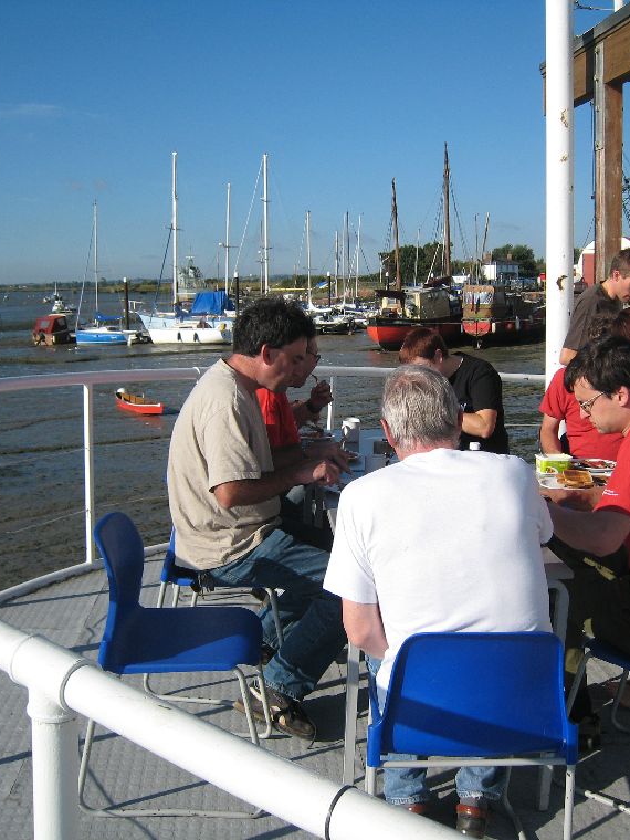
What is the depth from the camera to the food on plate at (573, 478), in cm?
327.1
